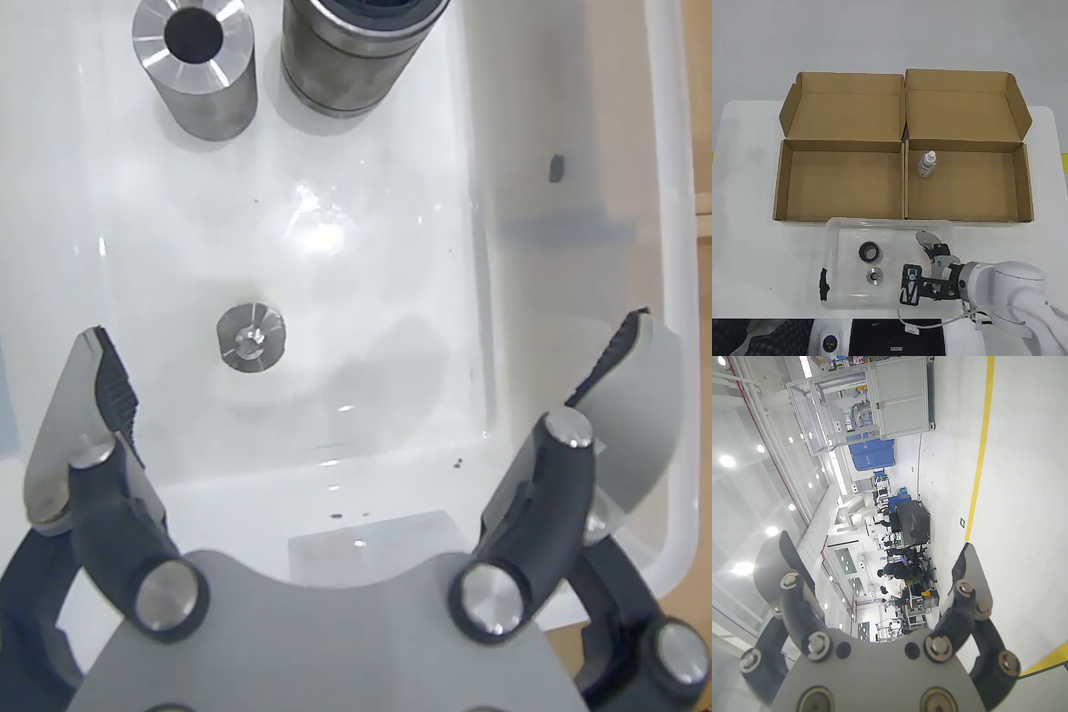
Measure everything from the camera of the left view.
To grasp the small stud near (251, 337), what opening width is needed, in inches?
0.9 in, roughly.
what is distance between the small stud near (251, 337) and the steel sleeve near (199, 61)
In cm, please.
~9.3 cm
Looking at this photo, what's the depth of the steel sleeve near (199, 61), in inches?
About 5.5 in.
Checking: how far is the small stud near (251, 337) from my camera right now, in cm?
About 14.9 cm.
